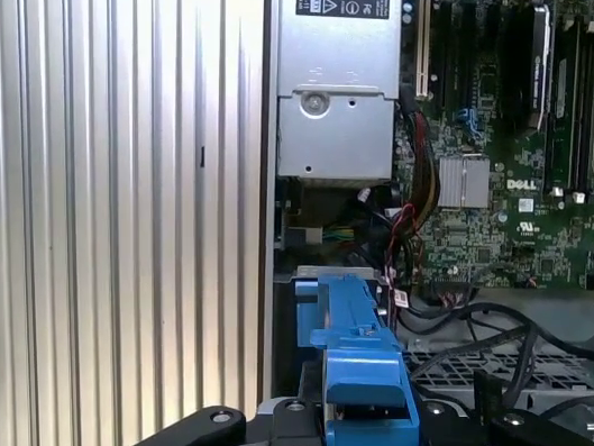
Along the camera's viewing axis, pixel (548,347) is 0.39m out.
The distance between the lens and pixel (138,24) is 0.43m.
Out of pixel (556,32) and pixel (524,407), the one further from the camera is pixel (556,32).
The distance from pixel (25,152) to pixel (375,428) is 0.46m.
